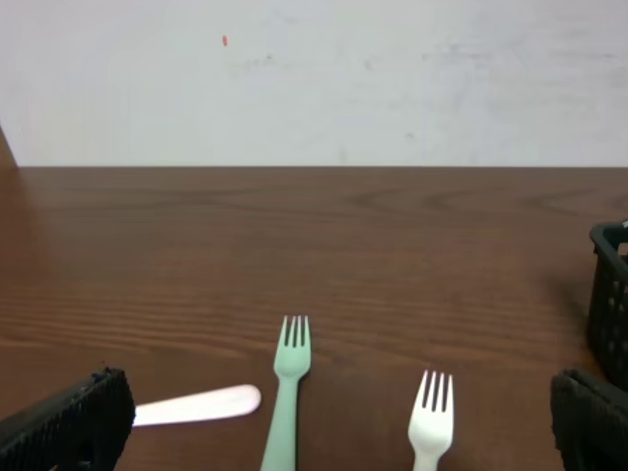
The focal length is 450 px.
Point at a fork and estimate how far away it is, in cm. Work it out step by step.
Location: (430, 432)
Edges: (410, 427), (451, 427)
Apparent size = 451 − 410 = 41 px
Real size ≈ 2.5 cm
Depth = focal length × real size / apparent size = 450 × 2.5 / 41 = 27.4 cm
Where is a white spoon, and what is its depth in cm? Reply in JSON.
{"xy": [229, 402], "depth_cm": 29.1}
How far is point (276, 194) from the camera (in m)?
0.556
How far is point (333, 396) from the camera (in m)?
0.298
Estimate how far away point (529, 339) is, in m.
0.335
